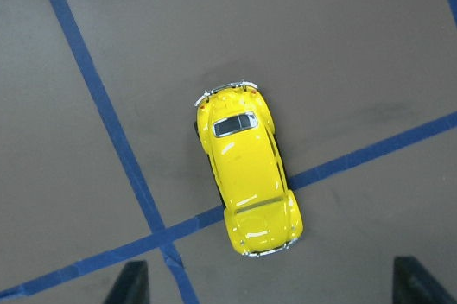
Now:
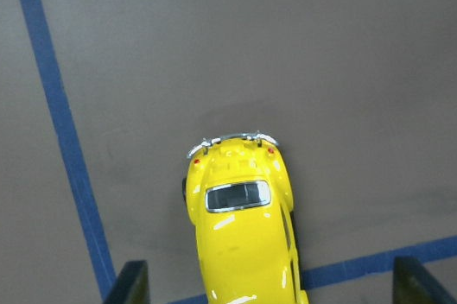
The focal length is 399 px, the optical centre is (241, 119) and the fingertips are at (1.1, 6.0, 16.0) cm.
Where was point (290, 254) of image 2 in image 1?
[276, 159]
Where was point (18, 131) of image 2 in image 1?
[67, 107]
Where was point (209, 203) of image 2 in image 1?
[216, 132]
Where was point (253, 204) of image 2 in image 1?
[246, 127]
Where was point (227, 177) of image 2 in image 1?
[226, 113]
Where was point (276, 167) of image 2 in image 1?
[259, 102]
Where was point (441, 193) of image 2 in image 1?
[377, 108]
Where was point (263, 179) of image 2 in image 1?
[250, 111]
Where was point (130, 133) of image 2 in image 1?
[150, 96]
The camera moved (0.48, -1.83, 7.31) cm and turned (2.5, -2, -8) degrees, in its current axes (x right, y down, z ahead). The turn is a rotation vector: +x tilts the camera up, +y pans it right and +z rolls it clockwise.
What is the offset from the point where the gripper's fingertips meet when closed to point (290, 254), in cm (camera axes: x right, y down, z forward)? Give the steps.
In image 1: (276, 159)
Lens distortion: small
Corrected for the turn = (276, 159) rotated by (-2.5, 2, 8) degrees = (283, 182)
Parallax in y = 182 − 254 = -72 px
Pixels from centre = 182 − 119 = 63 px
Depth = (focal length × move down − pixels from centre × move ahead) / parallax = (399 × (-1.83) − 63 × 7.31) / (-72) = (-730.17 − 460.53) / (-72) = -1190.7 / (-72) = 16.5 cm
Right of the camera = (x − centre x) × depth / focal length = (290 − 241) × 16.5 / 399 = 2.0 cm
Down from the camera = (y − centre y) × depth / focal length = (254 − 119) × 16.5 / 399 = 5.6 cm
From the fingertips = (right, down, depth) − fingertips = (2.0, 5.6, 16.5) − (1.1, 6.0, 16.0) = (0.9, -0.4, 0.5) cm
Between the fingers? maybe
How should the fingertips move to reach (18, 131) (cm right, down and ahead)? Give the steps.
In image 1: (67, 107)
Lens distortion: small
Corrected for the turn = (67, 107) rotated by (-2.5, 2, 8) degrees = (86, 102)
Parallax in x = 86 − 18 = 68 px
Pixels from centre = 86 − 241 = -155 px
Depth = (focal length × move right − pixels from centre × move ahead) / parallax = (399 × 0.48 − (-155) × 7.31) / 68 = (191.52 − (-1133.05)) / 68 = 1324.57 / 68 = 19.5 cm
Right of the camera = (x − centre x) × depth / focal length = (18 − 241) × 19.5 / 399 = -10.9 cm
Down from the camera = (y − centre y) × depth / focal length = (131 − 119) × 19.5 / 399 = 0.6 cm
From the fingertips = (right, down, depth) − fingertips = (-10.9, 0.6, 19.5) − (1.1, 6.0, 16.0) = (-12.0, -5.4, 3.5) cm
Between the fingers? no
